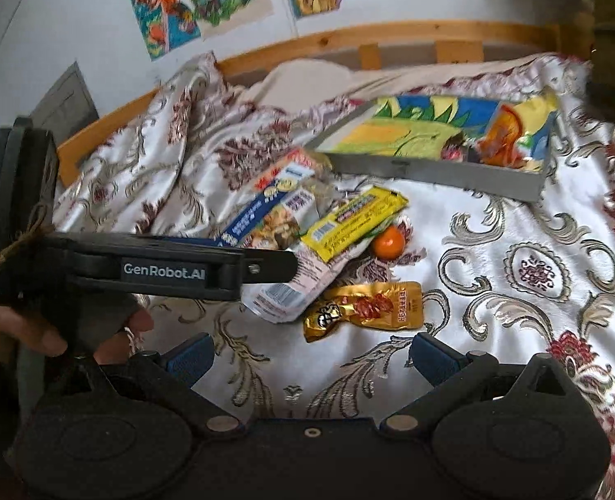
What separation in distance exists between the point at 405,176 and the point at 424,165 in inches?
1.42

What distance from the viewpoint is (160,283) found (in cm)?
11.2

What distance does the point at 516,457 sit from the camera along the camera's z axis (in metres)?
0.036

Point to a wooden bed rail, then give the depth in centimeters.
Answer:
(391, 36), 58.3 centimeters

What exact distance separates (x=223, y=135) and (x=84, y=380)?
567mm

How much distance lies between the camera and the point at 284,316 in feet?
0.832

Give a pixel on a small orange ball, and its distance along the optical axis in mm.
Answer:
[388,242], 285 mm

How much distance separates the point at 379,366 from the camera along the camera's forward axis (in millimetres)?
187

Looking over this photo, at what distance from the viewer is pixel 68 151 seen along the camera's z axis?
48.9cm

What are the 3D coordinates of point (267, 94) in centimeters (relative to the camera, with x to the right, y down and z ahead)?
(-9.7, -37.2, 66.3)

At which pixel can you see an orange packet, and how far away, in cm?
(510,138), 25.3 cm

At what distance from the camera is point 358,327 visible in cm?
22.3

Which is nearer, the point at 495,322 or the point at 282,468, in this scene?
the point at 282,468

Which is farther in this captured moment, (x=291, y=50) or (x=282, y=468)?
(x=291, y=50)

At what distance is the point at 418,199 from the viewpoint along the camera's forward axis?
32.3cm

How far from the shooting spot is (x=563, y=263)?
202 millimetres

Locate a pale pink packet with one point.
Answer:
(284,289)

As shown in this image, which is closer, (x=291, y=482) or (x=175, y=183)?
(x=291, y=482)

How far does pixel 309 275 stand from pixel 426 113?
0.397 meters

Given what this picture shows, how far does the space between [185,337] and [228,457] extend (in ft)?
0.749

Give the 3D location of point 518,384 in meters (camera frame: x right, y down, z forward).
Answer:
(0.054, 0.034, 0.060)

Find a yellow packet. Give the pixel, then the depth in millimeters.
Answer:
(354, 224), 298 millimeters

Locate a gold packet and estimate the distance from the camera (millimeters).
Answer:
[366,306], 236 millimeters
